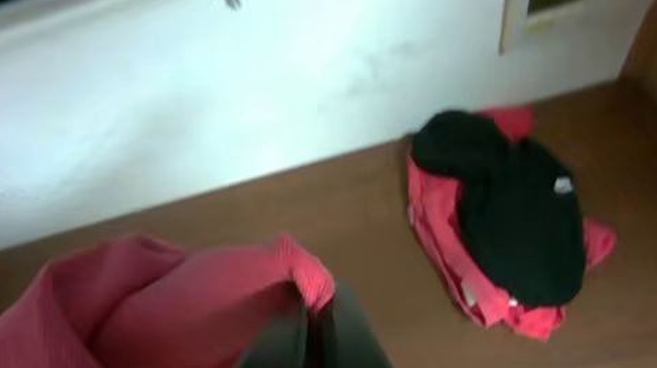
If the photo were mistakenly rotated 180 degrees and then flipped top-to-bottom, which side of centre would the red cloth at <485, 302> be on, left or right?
left
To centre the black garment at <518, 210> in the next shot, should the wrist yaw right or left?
right
